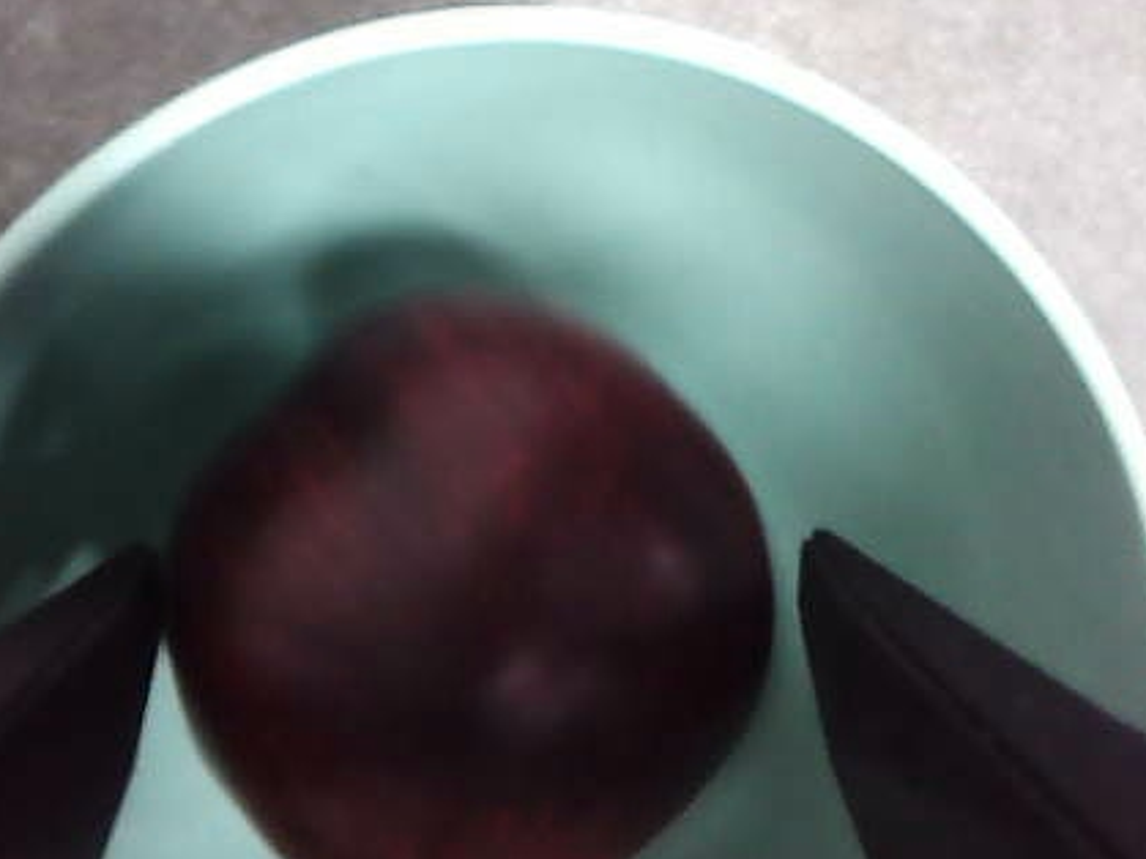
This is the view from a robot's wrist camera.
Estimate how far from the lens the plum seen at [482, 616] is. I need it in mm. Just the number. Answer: 98
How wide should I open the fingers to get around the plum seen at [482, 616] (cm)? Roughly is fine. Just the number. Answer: 5
